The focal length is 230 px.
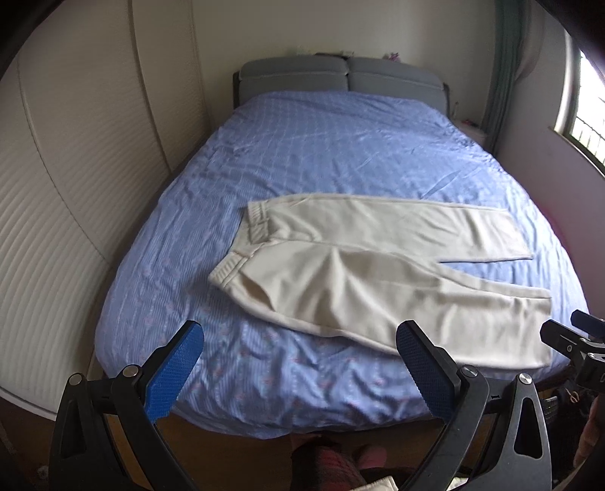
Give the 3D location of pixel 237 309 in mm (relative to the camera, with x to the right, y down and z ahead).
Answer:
(-129, 110, 463)

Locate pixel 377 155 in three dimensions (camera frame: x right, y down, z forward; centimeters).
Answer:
(31.0, -40.7, 83.4)

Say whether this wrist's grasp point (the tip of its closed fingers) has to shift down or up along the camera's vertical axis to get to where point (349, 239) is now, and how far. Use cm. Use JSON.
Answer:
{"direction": "up", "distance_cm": 7.6}

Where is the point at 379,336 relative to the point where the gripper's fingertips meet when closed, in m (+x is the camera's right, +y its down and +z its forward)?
(0.145, 0.110, 0.260)

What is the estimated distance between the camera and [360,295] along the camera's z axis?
44.7 centimetres

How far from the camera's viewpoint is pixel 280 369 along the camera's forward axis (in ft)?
1.258

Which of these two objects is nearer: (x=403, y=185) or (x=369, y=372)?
(x=369, y=372)

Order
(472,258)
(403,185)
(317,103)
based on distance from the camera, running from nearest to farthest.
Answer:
1. (472,258)
2. (403,185)
3. (317,103)

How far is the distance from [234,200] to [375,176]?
47.0 cm

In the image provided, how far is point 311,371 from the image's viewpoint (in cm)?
38.3

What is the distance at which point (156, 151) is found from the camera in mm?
1339

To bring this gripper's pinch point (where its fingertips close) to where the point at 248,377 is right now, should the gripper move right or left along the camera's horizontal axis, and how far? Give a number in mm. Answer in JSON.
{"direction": "left", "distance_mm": 94}

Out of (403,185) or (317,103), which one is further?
(317,103)

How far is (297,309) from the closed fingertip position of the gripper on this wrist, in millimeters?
320

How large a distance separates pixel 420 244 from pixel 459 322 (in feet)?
0.731

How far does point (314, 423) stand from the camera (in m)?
0.366

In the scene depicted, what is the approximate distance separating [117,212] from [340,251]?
1.309m

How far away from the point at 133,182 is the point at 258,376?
1443 millimetres

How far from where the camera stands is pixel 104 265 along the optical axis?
940 millimetres

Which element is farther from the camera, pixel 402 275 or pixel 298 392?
pixel 402 275

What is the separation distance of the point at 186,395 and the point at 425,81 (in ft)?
7.967

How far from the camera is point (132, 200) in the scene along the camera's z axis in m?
1.178

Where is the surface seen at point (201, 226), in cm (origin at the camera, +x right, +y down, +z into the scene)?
(-27.9, -8.7, 62.1)

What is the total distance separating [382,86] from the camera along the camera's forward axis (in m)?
1.407

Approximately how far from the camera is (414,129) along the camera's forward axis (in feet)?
3.618

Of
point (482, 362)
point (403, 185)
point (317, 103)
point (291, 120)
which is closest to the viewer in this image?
point (482, 362)

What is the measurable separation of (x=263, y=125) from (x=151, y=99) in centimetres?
93.9
